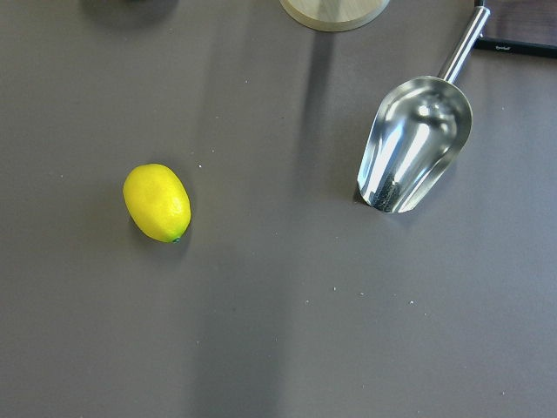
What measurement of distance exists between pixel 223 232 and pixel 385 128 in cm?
21.4

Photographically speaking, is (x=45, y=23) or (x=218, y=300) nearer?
(x=218, y=300)

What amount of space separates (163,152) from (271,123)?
0.440 feet

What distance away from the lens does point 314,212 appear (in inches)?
17.86

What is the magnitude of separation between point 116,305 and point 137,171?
150 mm

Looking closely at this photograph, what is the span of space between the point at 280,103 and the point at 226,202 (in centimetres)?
13.7

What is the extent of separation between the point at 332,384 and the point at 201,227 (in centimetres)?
21.9

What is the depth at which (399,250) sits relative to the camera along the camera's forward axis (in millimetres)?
439

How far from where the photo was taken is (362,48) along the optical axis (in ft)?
1.62

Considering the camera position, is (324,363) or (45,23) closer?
(324,363)

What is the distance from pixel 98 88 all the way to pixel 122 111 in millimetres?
45

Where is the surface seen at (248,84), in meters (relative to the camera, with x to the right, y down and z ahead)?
(-0.038, -0.151, 0.493)

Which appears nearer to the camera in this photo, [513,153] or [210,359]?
[210,359]

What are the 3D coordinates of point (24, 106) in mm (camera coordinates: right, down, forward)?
(-319, -126, 502)

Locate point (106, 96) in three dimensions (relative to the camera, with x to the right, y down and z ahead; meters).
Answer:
(-0.214, -0.138, 0.499)

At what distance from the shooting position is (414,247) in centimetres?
43.9

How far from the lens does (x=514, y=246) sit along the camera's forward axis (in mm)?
433

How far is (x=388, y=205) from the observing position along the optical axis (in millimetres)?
438

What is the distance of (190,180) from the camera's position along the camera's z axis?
46.9 cm

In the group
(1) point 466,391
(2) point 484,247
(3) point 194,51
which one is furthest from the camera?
(3) point 194,51

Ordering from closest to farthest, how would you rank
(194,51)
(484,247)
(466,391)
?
(466,391), (484,247), (194,51)

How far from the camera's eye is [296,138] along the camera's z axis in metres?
0.47

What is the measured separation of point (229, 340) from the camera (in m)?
0.43
